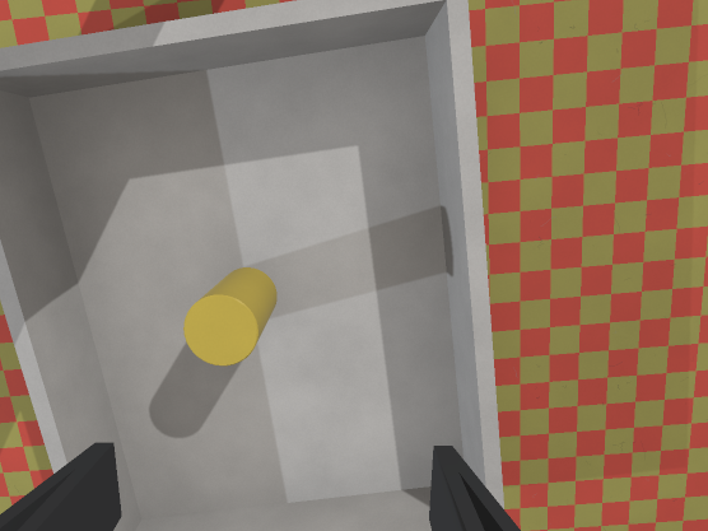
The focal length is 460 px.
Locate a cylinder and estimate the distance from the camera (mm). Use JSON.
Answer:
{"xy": [231, 317], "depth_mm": 170}

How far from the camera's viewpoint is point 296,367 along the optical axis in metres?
0.232

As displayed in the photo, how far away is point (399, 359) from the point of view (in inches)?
9.16

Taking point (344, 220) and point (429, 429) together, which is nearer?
point (344, 220)

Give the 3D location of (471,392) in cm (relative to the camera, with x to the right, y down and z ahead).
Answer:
(5.2, 5.7, 20.4)

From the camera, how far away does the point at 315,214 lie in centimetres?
21.7

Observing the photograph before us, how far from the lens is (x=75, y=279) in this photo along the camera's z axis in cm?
21.8

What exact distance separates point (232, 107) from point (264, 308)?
0.306 feet

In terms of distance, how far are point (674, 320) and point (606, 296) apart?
3.7 centimetres

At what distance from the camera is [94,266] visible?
0.718 feet

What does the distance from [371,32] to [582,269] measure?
0.149 meters

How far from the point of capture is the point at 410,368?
234 mm

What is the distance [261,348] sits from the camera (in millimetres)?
229

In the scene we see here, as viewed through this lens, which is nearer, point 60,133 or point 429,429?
point 60,133

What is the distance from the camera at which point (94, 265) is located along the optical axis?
21.9cm

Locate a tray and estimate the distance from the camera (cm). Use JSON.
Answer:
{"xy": [212, 189], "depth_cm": 21.4}

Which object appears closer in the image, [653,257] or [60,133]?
[60,133]

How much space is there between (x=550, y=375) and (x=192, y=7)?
0.808 feet

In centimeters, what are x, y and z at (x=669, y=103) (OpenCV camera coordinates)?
(14.3, -7.3, 21.6)
